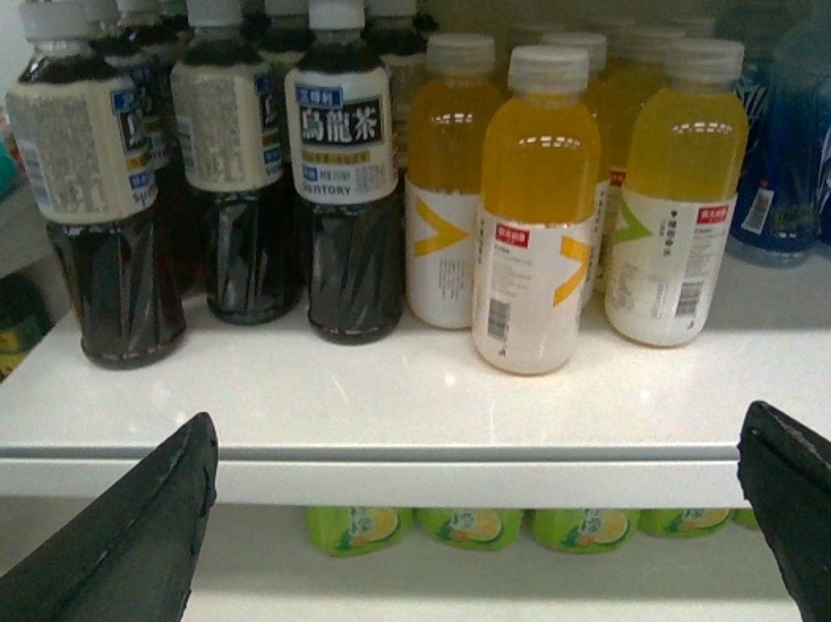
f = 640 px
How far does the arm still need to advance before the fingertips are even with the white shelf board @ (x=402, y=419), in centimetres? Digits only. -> 19.7
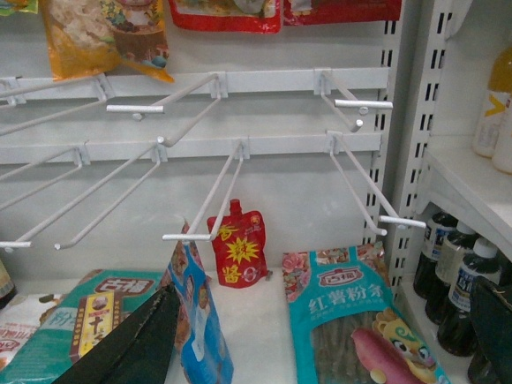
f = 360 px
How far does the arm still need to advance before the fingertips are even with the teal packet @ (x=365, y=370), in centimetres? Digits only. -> 22.1
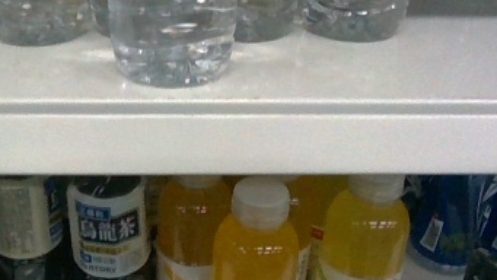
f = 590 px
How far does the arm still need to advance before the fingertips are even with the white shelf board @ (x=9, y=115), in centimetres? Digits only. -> 16.7
